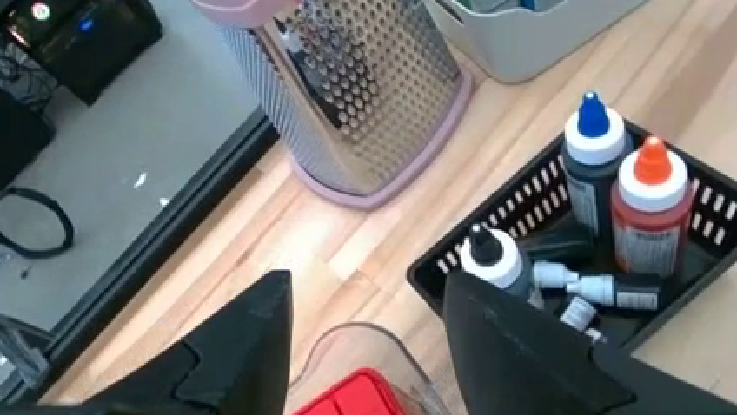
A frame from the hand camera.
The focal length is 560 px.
distance from camera to the surface at column 322, row 136 in metres? -> approx. 0.383 meters
From the surface at column 98, row 190, how far is the surface at column 294, row 139 in metres? -> approx. 1.796 meters
What's the camera's distance to the surface at column 539, row 169 in metres? -> approx. 0.349 meters
Camera distance of the surface at column 75, row 98 in metres? -> approx. 2.325 meters
In the actual world, the surface at column 285, row 289 is how far from the surface at column 539, row 169 in metres? -> approx. 0.281 meters
